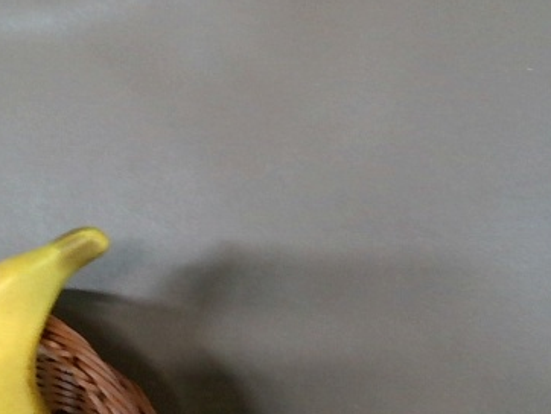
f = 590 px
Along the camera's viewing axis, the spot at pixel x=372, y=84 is 0.33 meters out.
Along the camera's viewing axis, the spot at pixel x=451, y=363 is 0.30 meters out.
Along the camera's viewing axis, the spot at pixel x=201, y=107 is 0.36 meters out.
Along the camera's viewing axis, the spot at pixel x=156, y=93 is 0.37 meters out.
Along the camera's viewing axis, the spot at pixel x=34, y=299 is 0.27 meters out.
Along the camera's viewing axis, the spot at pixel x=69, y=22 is 0.39 meters out.
